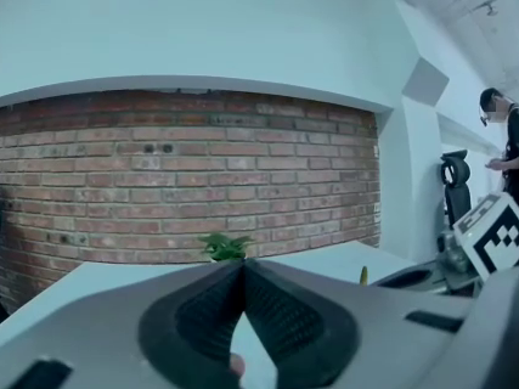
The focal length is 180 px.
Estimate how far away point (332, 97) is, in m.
0.72
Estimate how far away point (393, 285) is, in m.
0.17
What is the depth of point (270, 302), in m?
0.08
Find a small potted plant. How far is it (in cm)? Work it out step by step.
Pixel: (219, 247)
Edge pixels: (204, 247), (246, 247)
Span in the image = 246 - 204 = 42 px
Real span ≈ 12.0 cm
Distance = focal length × real span / span in the image = 180 × 12.0 / 42 = 51.4 cm
